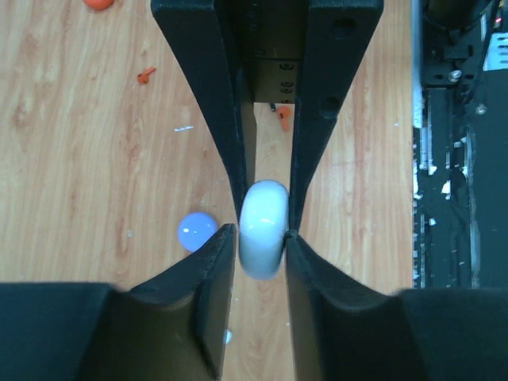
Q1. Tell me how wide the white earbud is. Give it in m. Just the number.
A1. 0.021

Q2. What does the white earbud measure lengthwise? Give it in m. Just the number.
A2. 0.045

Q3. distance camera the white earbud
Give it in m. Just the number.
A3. 0.133

